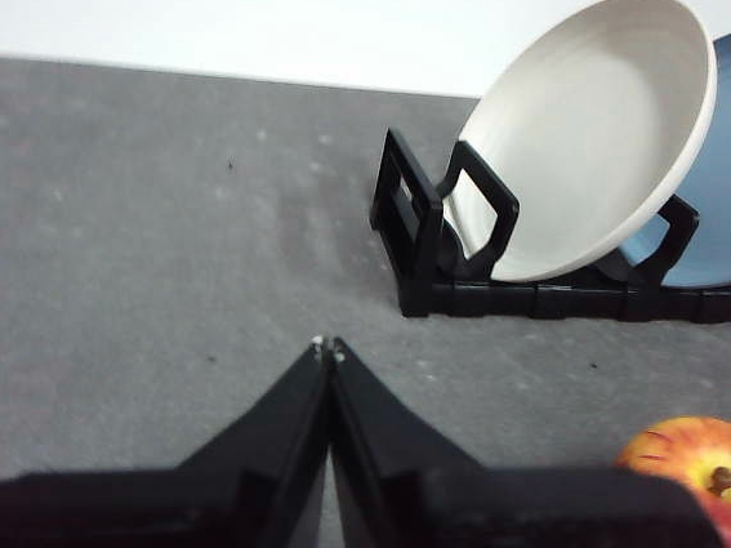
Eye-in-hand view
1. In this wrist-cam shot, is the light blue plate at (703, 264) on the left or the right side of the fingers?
right
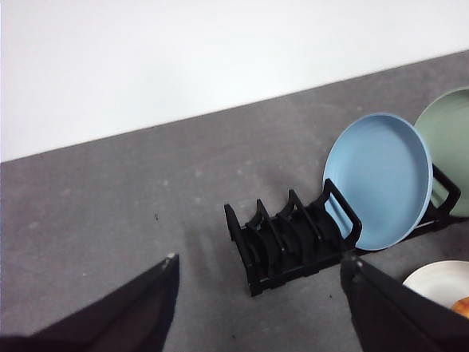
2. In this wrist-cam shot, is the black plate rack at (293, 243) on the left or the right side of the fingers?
right
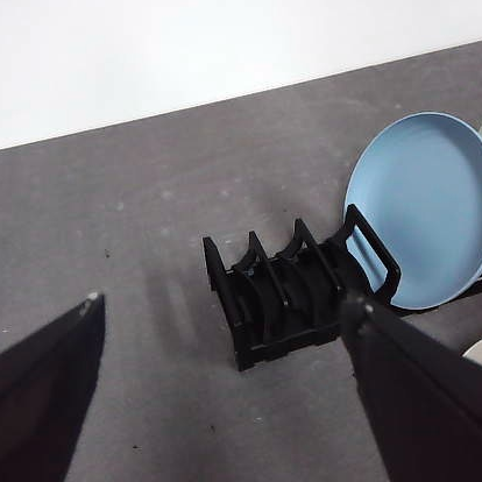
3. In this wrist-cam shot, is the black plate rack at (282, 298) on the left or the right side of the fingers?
right
